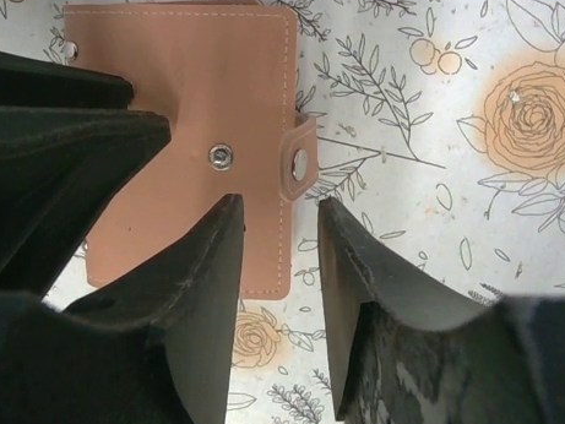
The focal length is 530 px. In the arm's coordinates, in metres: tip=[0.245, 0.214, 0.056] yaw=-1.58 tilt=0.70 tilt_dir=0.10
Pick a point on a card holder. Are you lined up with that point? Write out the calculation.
Card holder: at (202, 55)
Where the gripper would land, going straight down: (289, 178)
Error right in the image ≈ -0.029 m
Error up in the image ≈ 0.043 m
Image right, in the arm's axes = (cos(yaw), sin(yaw)) = (cos(-1.58), sin(-1.58)) = (-0.009, -1.000)
Image up, in the arm's axes = (-sin(yaw), cos(yaw)) = (1.000, -0.009)
Move = error right × image right + error up × image up = -0.029 × (-0.009, -1.000) + 0.043 × (1.000, -0.009) = (0.043, 0.029) m
Goal = tip + move = (0.245, 0.214) + (0.043, 0.029) = (0.288, 0.243) m
Distance to move = √(0.043² + 0.029²) = 0.052 m
Lined up (within 0.02 m)? 0.052 ≥ 0.02, so no
